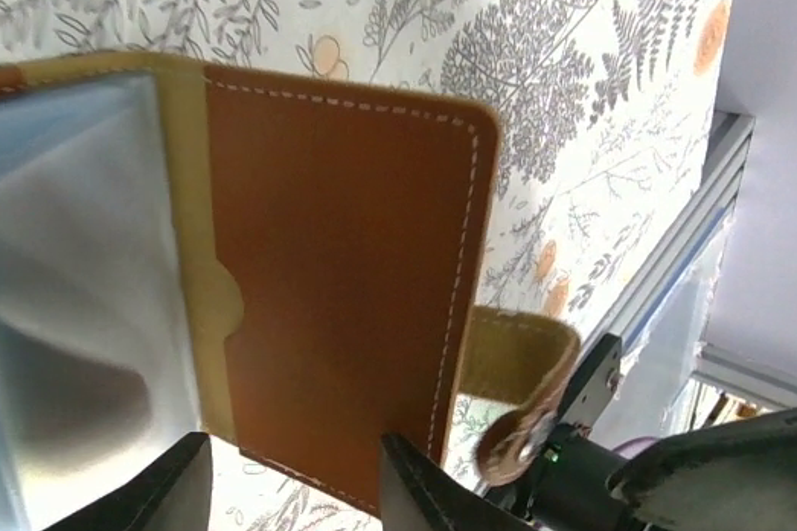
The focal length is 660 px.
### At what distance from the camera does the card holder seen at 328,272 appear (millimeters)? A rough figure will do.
137 mm

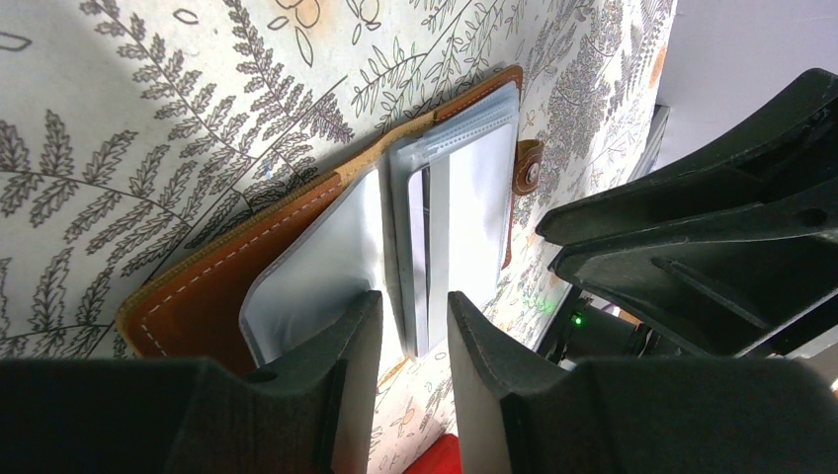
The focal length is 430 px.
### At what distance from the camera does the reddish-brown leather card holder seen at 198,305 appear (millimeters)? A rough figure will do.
89 mm

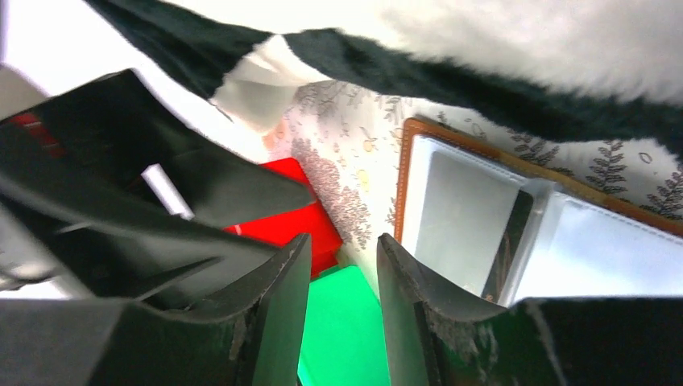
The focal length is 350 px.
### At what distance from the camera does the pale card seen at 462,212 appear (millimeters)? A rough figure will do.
167 mm

